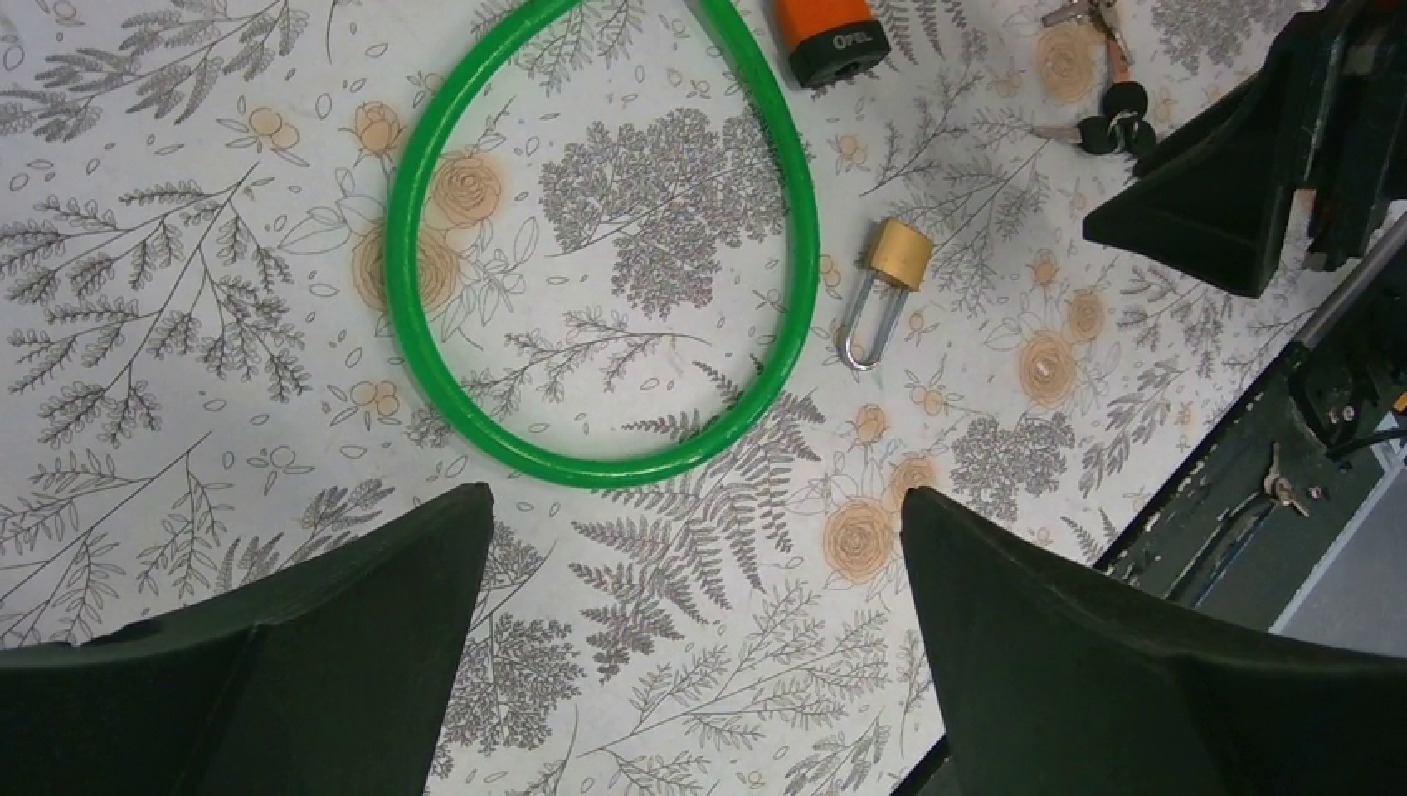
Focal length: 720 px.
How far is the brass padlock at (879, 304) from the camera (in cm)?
34.6
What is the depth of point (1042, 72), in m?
0.39
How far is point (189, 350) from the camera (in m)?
0.26
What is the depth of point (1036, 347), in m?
0.39
